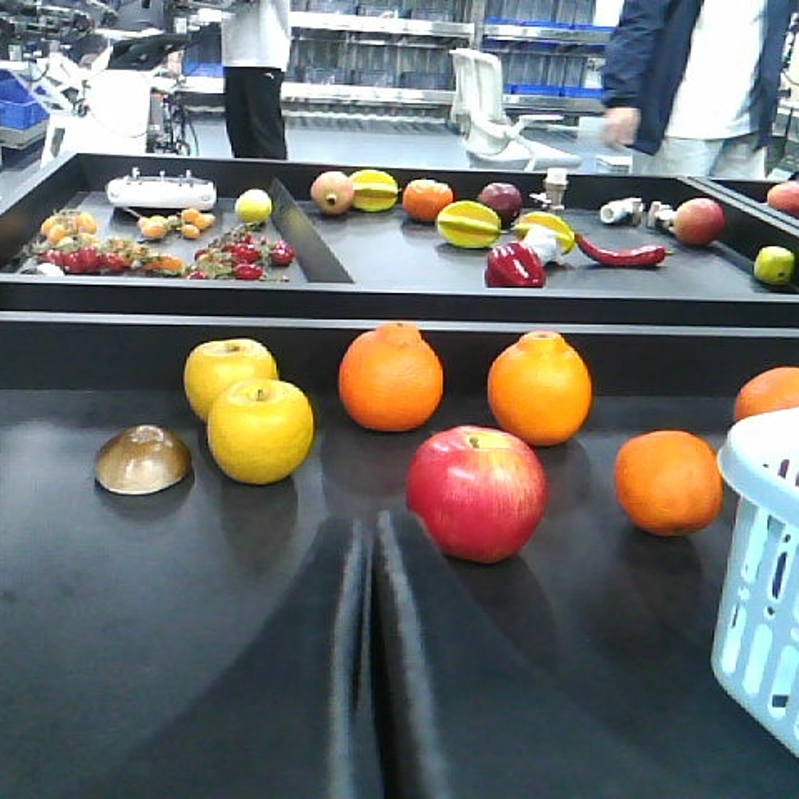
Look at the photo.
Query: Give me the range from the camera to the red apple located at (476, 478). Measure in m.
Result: It's roughly 0.545 metres from the lens.
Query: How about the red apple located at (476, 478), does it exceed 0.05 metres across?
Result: Yep.
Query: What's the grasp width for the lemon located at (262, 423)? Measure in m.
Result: Around 0.083 metres, I'd say.
